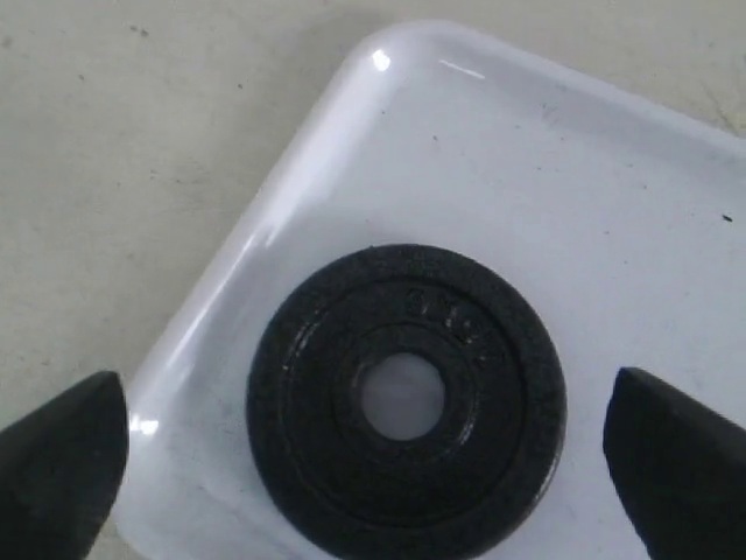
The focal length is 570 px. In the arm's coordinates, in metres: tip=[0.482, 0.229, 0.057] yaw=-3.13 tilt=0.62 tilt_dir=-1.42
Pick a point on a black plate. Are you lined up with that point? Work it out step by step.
Black plate: at (316, 398)
Spot straight below the gripper: (380, 409)
Offset right in the image ~ -0.017 m
Offset up in the image ~ 0.003 m
Image right, in the arm's axes = (cos(yaw), sin(yaw)) = (cos(-3.13), sin(-3.13)) = (-1.000, -0.012)
Image up, in the arm's axes = (-sin(yaw), cos(yaw)) = (0.012, -1.000)
Move = offset right * image right + offset up * image up = -0.017 * (-1.000, -0.012) + 0.003 * (0.012, -1.000) = (0.017, -0.003) m
Goal = tip + move = (0.482, 0.229) + (0.017, -0.003) = (0.499, 0.226) m
Distance to move = sqrt(0.017**2 + (-0.003)**2) = 0.017 m
Lined up (within 0.02 m)? 0.017 < 0.02, so yes
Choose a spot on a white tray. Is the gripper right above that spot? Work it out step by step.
White tray: at (490, 153)
Spot straight below the gripper: (380, 409)
Offset right in the image ~ 0.034 m
Offset up in the image ~ 0.081 m
Image right, in the arm's axes = (cos(yaw), sin(yaw)) = (cos(-3.13), sin(-3.13)) = (-1.000, -0.012)
Image up, in the arm's axes = (-sin(yaw), cos(yaw)) = (0.012, -1.000)
Move = offset right * image right + offset up * image up = 0.034 * (-1.000, -0.012) + 0.081 * (0.012, -1.000) = (-0.033, -0.081) m
Goal = tip + move = (0.482, 0.229) + (-0.033, -0.081) = (0.449, 0.148) m
Distance to move = sqrt((-0.033)**2 + (-0.081)**2) = 0.087 m
Lined up (within 0.02 m)? 0.087 >= 0.02, so no
